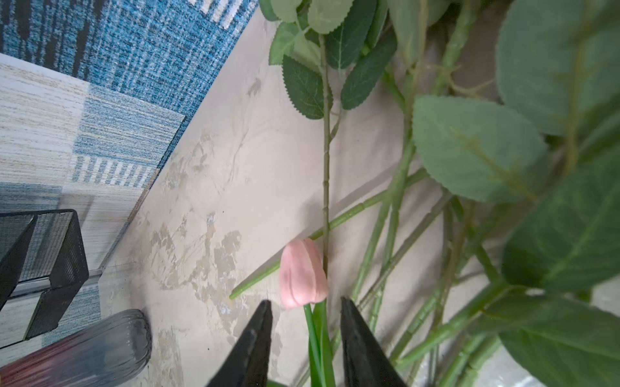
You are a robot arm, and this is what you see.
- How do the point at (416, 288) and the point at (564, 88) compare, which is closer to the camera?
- the point at (564, 88)
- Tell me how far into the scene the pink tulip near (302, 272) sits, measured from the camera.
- 137mm
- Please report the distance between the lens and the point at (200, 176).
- 298mm
